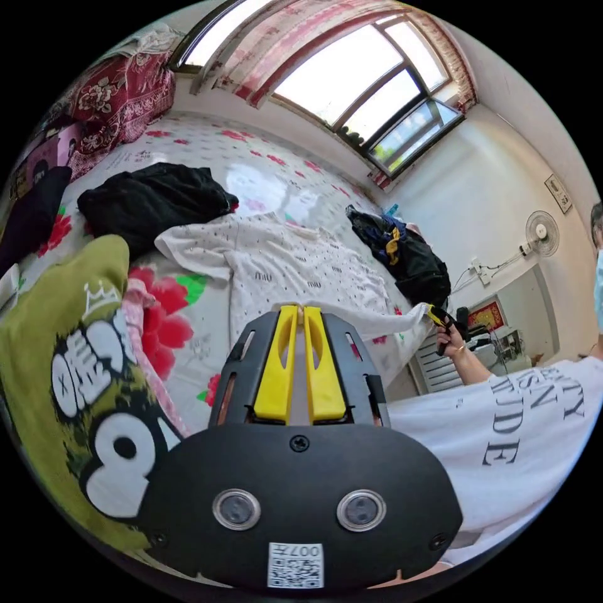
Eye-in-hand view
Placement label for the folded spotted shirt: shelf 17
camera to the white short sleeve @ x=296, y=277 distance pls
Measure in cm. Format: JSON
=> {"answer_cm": 57.0}
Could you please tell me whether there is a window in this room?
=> Yes, there is a window in the room.
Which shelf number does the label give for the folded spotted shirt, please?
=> The label gives shelf 17.
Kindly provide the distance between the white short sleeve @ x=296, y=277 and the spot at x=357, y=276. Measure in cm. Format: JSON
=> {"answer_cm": 36.5}
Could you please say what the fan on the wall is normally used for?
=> Moving air to cool people
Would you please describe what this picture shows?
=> A gripper with yellow fingers is held over a flower-patterned surface with several pieces of clothing spread on it, while a person in a printed white top is at the right.
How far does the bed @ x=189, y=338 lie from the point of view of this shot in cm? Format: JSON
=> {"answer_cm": 30.9}
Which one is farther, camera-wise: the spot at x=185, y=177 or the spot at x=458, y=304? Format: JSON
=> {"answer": "spot at x=458, y=304"}
